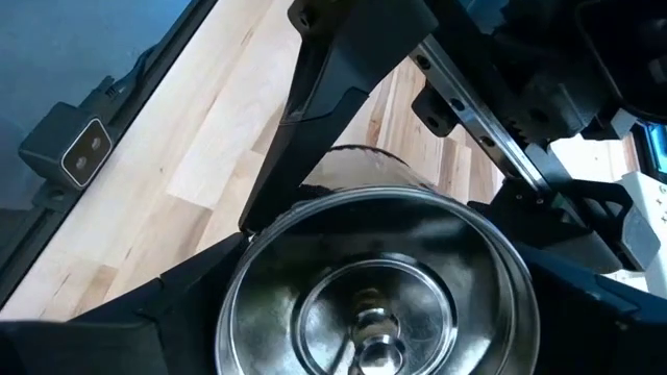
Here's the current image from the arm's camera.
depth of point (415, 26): 8.5 centimetres
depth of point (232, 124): 33.7 centimetres
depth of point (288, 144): 8.6 centimetres
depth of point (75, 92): 28.4 centimetres
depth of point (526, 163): 12.8 centimetres
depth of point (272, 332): 8.0 centimetres
